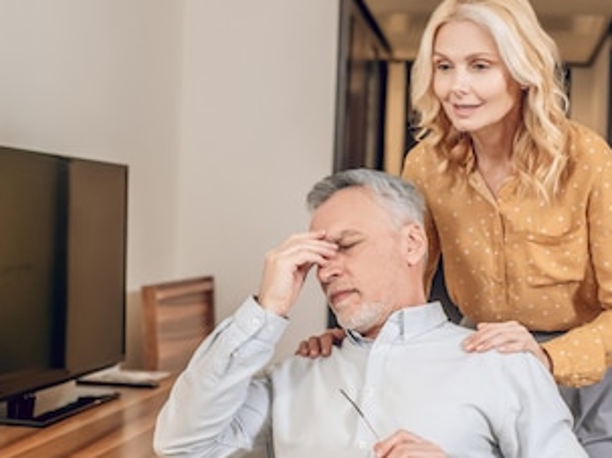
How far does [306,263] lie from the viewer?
174cm

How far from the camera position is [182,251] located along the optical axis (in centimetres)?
481

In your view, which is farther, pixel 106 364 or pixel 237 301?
pixel 237 301

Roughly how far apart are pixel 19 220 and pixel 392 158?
4.42 m

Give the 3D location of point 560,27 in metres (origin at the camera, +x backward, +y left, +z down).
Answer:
(-6.24, -1.30, -1.03)

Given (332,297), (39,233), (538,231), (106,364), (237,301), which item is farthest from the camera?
(237,301)

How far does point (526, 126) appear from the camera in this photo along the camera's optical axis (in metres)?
2.14

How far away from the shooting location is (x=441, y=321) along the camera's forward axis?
1849mm

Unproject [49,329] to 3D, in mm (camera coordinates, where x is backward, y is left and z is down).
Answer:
(-2835, 600, 237)

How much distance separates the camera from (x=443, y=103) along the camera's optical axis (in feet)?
7.03

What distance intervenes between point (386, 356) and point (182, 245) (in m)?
3.07

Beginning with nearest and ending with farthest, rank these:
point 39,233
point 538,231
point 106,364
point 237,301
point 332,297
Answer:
point 332,297
point 538,231
point 39,233
point 106,364
point 237,301

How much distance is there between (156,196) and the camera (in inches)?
176

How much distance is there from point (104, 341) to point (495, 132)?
144cm

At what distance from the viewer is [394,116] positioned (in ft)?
22.7

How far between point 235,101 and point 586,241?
2705 mm

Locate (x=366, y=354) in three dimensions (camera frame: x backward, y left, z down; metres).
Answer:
(-1.85, -0.09, 0.19)

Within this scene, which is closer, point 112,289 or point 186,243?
point 112,289

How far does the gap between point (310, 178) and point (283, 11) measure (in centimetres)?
65

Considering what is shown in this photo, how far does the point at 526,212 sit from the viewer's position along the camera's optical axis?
7.29 ft

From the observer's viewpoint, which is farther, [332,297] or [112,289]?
[112,289]

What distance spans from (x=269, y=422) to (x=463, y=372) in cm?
31

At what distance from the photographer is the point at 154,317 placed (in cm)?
375
